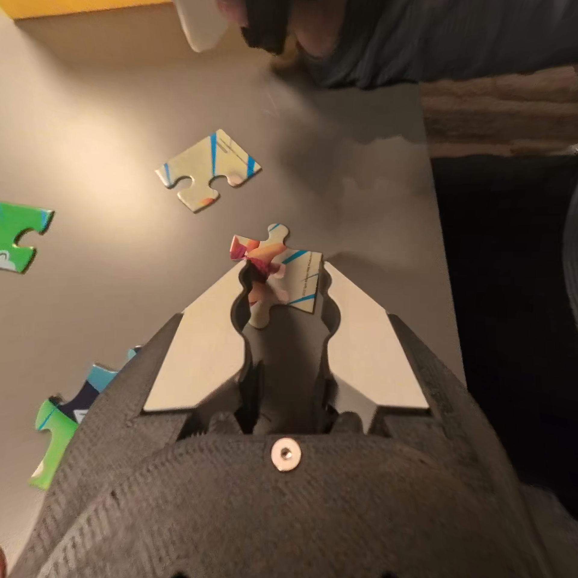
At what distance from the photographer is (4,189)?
0.534 feet

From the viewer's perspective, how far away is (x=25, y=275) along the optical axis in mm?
147

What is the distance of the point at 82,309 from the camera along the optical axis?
14.3cm

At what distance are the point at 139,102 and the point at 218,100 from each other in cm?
6.1

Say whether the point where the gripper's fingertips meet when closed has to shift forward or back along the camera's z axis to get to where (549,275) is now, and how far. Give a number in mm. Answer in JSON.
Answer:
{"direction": "forward", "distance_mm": 21}

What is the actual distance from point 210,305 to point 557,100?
184.5 cm

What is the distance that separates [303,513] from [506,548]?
0.03m

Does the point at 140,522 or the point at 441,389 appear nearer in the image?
the point at 140,522

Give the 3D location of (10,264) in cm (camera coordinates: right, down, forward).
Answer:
(-17.0, -1.5, 14.8)

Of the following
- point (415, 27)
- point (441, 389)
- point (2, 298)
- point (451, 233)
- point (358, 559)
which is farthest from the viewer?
point (451, 233)

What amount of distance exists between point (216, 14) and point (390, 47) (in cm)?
12.4

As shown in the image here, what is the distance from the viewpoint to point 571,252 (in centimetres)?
16.0

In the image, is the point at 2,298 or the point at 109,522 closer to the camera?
the point at 109,522

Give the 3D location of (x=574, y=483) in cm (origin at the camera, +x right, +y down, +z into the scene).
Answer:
(22.9, 15.6, 19.5)

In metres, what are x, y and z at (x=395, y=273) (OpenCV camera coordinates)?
(0.069, -0.010, 0.156)

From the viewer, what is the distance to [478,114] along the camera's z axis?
1.07 m

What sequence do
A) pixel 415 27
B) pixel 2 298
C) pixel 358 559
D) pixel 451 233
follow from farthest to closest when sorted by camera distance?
1. pixel 451 233
2. pixel 415 27
3. pixel 2 298
4. pixel 358 559

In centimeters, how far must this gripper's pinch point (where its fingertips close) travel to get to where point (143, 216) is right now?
10.2

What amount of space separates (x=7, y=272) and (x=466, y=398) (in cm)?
23.7

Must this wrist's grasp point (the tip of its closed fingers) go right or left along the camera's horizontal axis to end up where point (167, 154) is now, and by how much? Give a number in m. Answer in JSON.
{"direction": "left", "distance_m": 0.088}

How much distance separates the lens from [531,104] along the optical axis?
3.615 ft

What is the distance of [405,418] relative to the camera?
61mm

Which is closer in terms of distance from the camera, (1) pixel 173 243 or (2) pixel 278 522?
(2) pixel 278 522

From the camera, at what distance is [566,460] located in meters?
0.19

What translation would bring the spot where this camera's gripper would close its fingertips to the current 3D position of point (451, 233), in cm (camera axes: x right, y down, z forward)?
(18.2, -4.7, 12.1)

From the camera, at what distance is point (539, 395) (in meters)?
0.19

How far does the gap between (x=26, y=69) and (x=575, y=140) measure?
1761 millimetres
